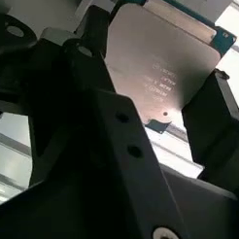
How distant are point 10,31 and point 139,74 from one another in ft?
0.174

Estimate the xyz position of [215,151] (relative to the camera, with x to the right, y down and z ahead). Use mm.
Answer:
(32, 11, 129)

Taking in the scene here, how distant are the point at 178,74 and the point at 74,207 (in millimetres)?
81

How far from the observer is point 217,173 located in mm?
117

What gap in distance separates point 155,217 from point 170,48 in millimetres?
81

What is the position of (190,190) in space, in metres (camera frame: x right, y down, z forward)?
(0.016, 0.015, 0.088)

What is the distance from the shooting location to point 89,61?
0.346 feet

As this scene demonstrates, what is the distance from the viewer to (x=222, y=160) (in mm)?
121

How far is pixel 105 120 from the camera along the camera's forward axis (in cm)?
8.3

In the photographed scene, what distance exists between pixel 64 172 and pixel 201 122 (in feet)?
0.233

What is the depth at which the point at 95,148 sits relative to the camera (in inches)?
3.14

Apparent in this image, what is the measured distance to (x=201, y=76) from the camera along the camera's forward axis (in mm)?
142

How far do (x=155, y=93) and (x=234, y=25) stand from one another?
0.378ft

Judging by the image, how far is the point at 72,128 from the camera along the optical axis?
0.092 m

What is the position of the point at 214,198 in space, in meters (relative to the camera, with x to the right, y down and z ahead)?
(0.021, 0.018, 0.089)

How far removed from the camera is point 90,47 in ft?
0.373

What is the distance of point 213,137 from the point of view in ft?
0.430

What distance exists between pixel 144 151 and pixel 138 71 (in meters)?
0.065
